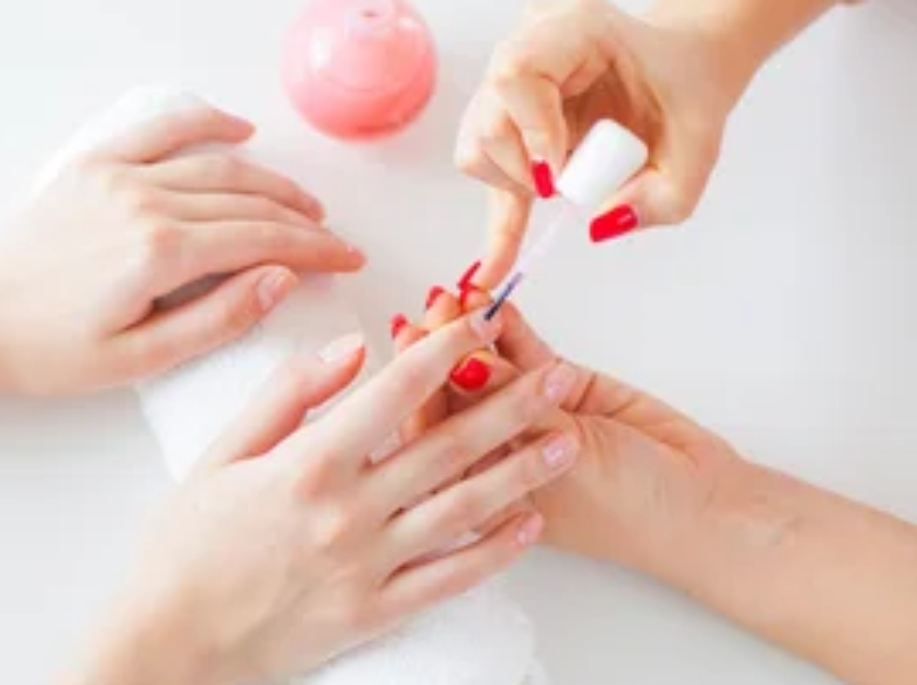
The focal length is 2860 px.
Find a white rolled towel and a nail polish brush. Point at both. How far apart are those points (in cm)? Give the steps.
White rolled towel: pixel (400, 666), depth ≈ 99.5 cm
Nail polish brush: pixel (577, 195), depth ≈ 96.7 cm
Difference in the image plane ≈ 17.3 cm
Depth difference = 99.5 − 96.7 = 2.8 cm
Distance = √(difference in the image plane² + depth difference²) = √(17.3² + 2.8²) = 17.5 cm
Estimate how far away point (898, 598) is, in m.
1.03
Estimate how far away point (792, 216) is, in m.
1.11
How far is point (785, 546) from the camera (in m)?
1.04
